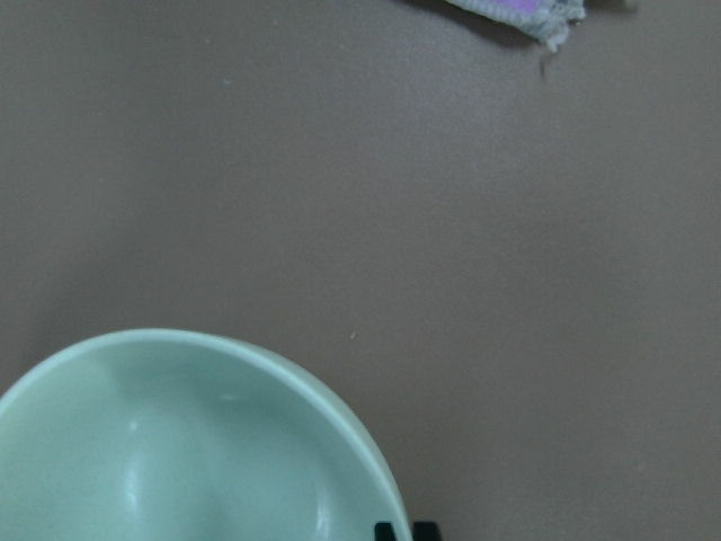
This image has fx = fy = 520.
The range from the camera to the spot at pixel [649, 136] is 19.0 cm.
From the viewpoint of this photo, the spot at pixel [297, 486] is 18.8 cm away.
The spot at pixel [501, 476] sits 18.8 cm from the camera.
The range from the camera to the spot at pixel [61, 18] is 20.8 cm.
